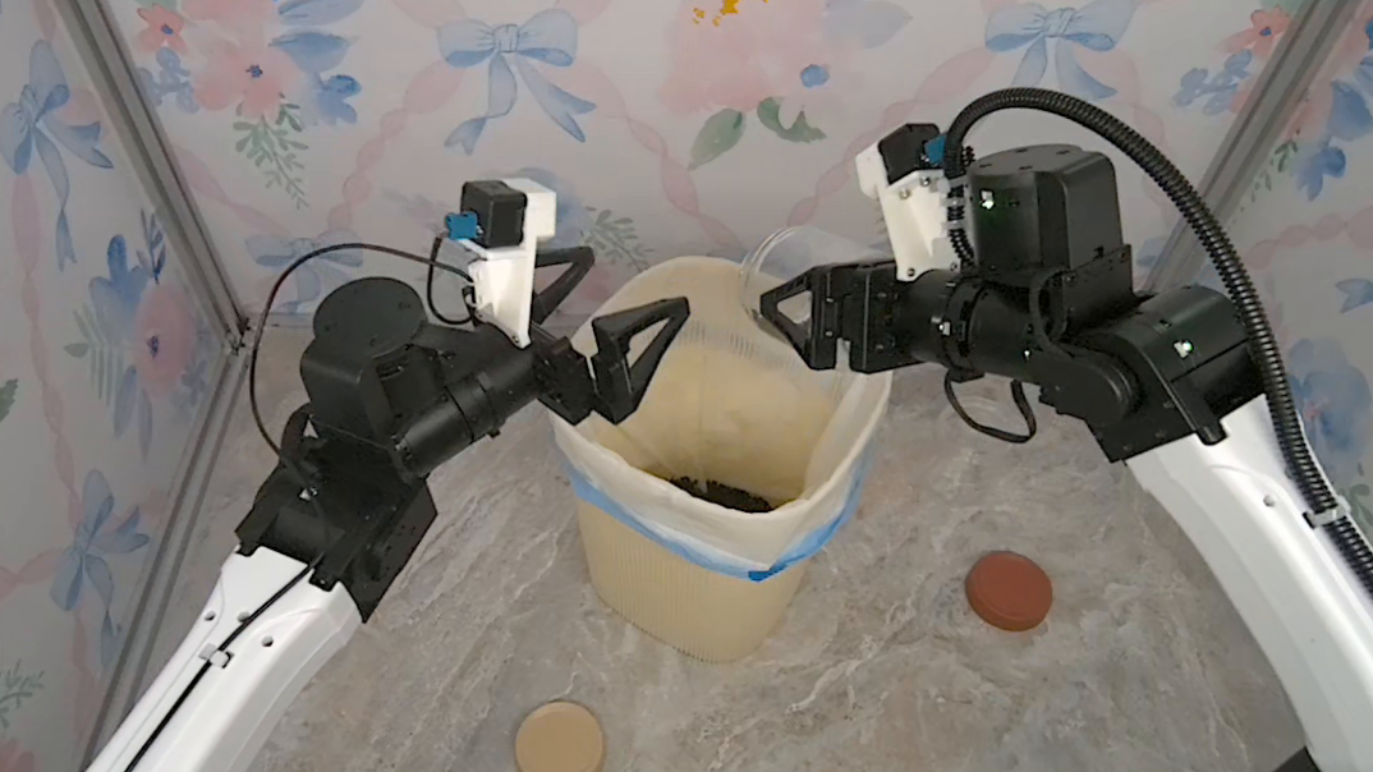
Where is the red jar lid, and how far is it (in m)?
(1013, 592), 0.978 m
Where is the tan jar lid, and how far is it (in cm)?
(561, 749), 87.3 cm
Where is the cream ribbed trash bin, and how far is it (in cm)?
(699, 611), 97.0 cm
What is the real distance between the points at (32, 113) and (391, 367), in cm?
63.0
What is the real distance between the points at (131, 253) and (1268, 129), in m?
1.229
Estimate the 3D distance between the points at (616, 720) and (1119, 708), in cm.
48.2
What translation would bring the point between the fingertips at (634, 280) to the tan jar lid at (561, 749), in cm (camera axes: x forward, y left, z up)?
23.7, 6.6, -39.4
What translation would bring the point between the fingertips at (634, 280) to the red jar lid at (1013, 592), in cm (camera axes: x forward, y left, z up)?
34.1, -38.8, -26.9
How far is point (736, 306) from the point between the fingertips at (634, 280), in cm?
10.2
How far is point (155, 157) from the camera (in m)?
1.041
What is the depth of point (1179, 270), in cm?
118.1
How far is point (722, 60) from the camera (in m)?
0.993
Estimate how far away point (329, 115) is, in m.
1.039
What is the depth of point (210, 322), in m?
1.228
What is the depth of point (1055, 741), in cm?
89.3
